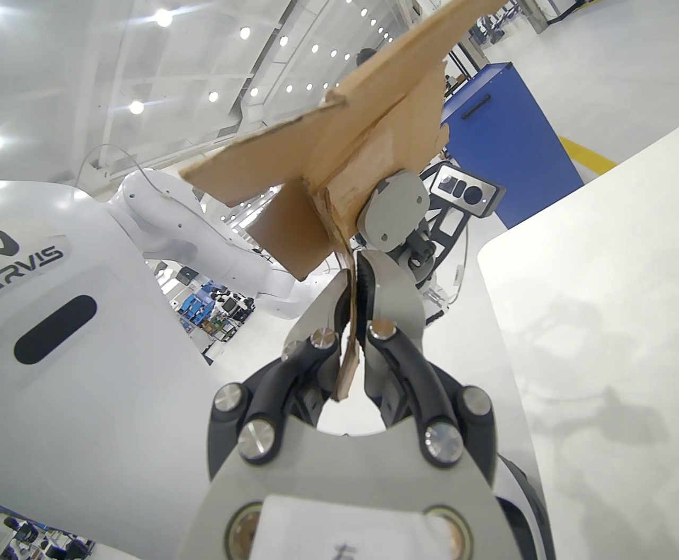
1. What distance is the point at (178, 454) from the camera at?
Looks like 10 in.
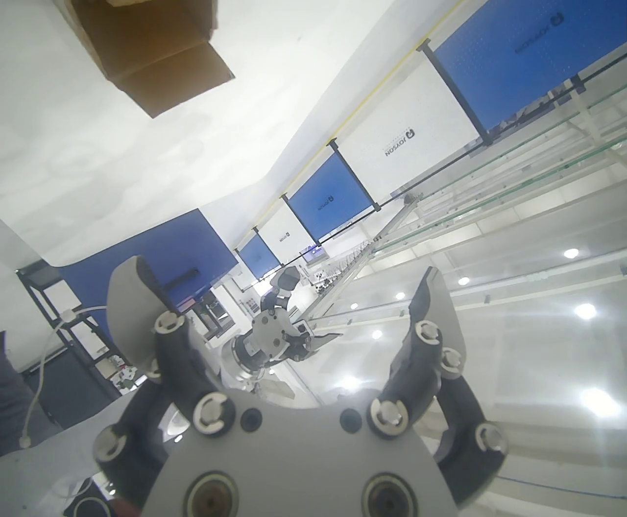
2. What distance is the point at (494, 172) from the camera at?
Looks like 168 in.
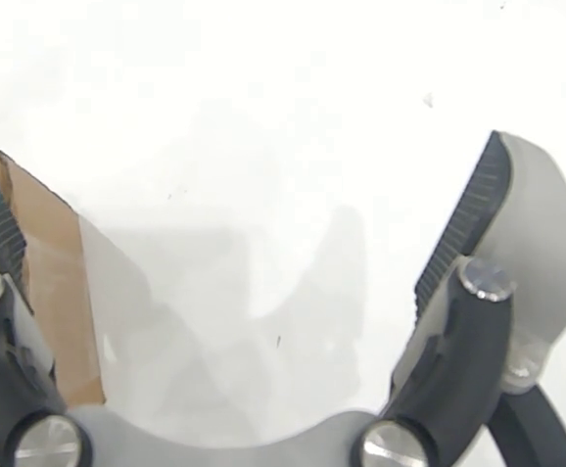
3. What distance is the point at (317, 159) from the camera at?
Looks like 9 in.
